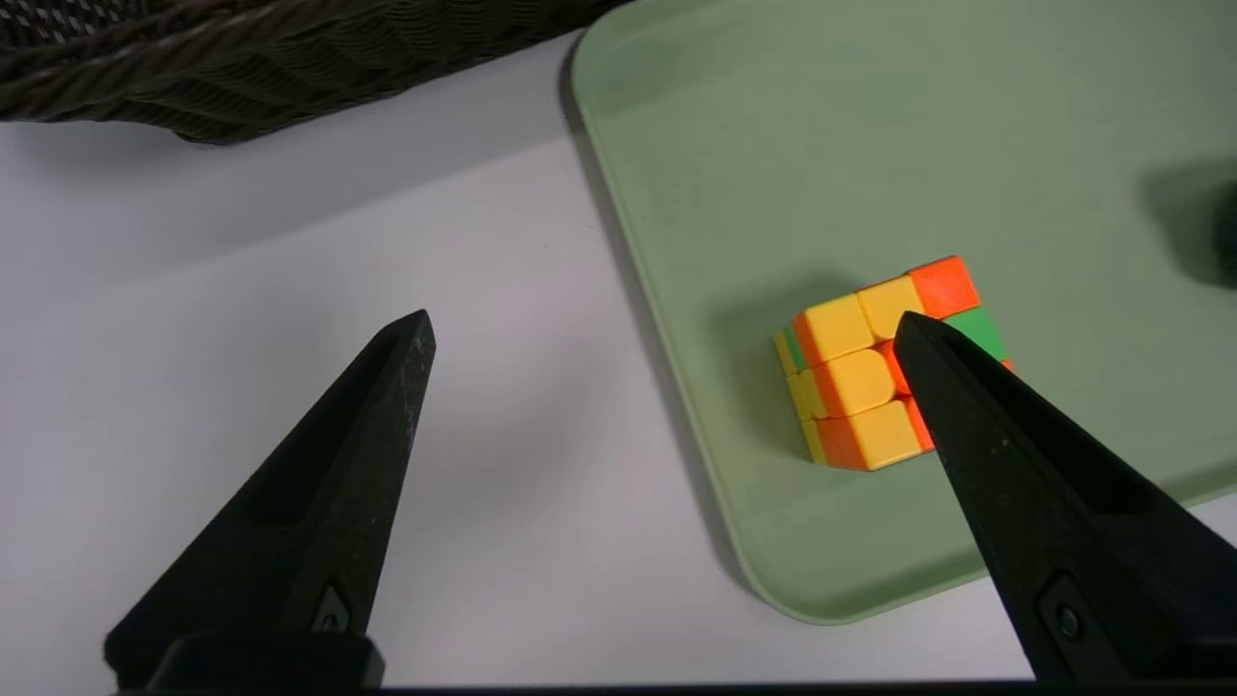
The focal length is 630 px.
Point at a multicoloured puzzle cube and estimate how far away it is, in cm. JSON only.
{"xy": [865, 433], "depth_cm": 19.3}
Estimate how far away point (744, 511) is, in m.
0.245
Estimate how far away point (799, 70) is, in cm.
27.6
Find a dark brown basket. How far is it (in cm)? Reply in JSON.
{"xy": [104, 46], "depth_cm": 18.1}
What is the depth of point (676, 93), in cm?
27.6
